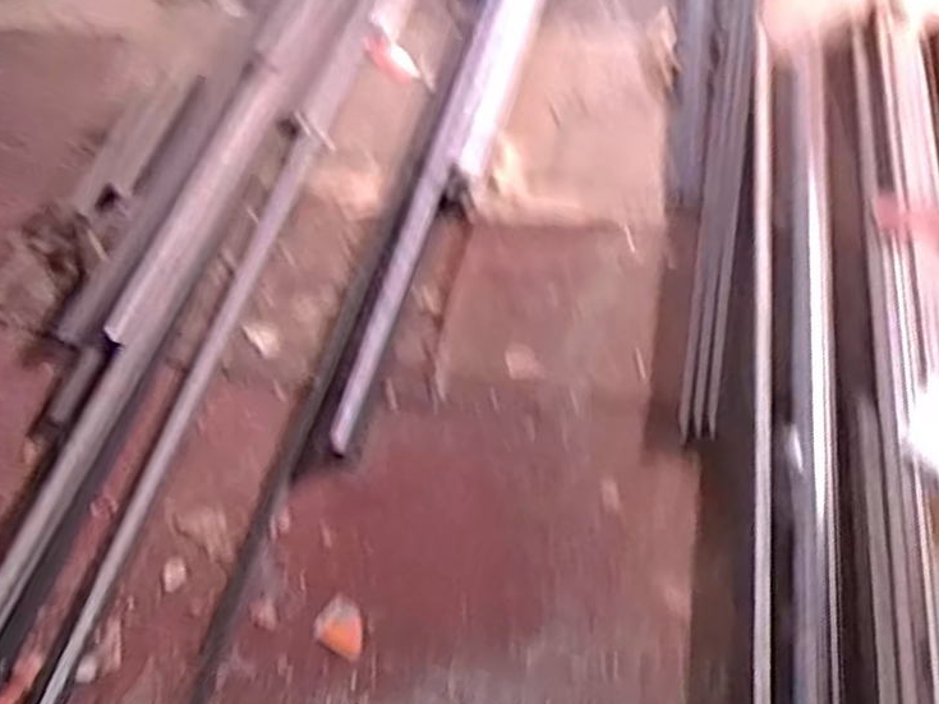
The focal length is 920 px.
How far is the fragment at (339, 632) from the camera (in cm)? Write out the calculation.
Edge pixels: (340, 595), (340, 658)
Physical span ~ 12.2 cm
Span in pixels = 658 - 595 = 63 px
Depth = focal length * physical span / span in pixels = 920 * 12.2 / 63 = 178.2 cm
